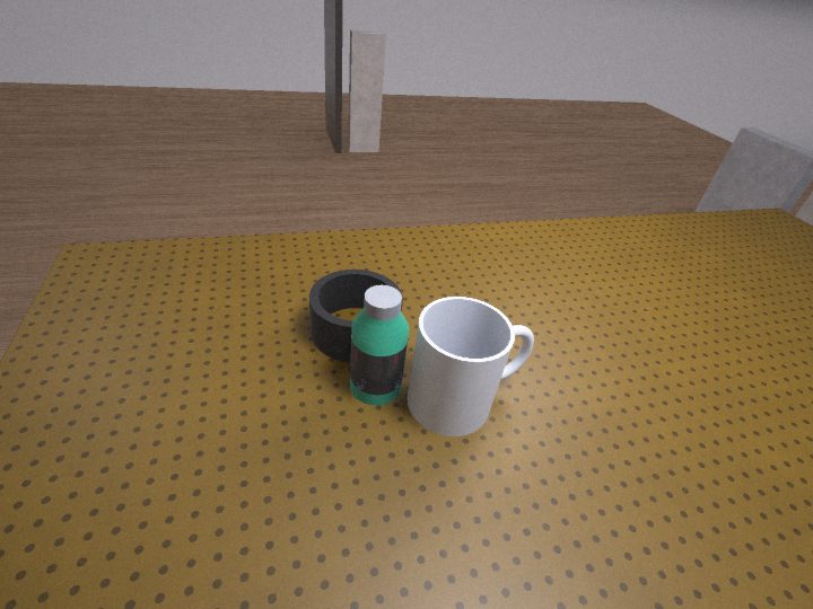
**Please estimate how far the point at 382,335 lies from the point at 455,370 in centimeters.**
6.5 cm

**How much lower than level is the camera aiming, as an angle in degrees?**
39 degrees

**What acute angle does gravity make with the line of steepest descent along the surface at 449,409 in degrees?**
0 degrees

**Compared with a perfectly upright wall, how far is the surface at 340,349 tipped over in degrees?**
0 degrees

